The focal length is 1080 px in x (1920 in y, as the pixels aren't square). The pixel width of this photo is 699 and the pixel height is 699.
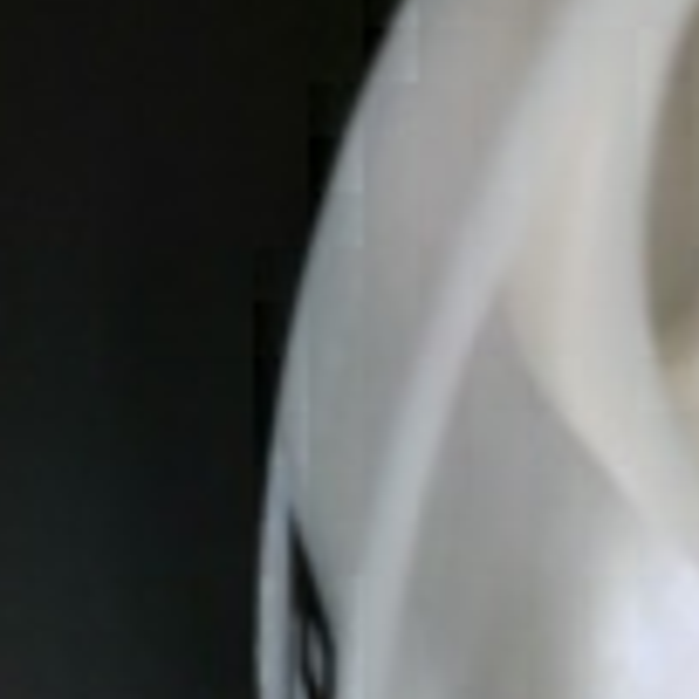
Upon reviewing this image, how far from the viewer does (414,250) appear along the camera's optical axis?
8.2 cm

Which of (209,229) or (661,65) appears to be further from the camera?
(209,229)

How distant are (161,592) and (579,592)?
40mm

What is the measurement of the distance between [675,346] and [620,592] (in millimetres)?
15

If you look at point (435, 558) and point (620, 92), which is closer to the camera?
point (620, 92)

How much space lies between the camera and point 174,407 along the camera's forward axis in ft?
0.337

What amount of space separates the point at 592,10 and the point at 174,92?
0.131 feet

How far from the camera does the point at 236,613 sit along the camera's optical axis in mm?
107

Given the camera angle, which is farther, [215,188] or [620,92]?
[215,188]

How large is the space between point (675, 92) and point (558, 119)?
3.3 centimetres

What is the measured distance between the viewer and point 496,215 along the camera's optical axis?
0.075 meters

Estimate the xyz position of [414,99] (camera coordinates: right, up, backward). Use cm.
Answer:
(0.5, 1.2, -9.2)

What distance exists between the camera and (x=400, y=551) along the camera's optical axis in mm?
76

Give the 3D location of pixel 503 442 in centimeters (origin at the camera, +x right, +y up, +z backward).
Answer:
(1.4, -0.5, -10.1)

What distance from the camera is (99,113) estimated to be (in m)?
0.097

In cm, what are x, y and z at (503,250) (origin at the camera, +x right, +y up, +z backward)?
(1.0, 0.4, -7.5)

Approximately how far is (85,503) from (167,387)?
0.010m

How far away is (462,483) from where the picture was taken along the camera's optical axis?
10.1 cm

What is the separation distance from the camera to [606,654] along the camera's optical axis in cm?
10.9

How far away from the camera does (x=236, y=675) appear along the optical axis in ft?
0.355
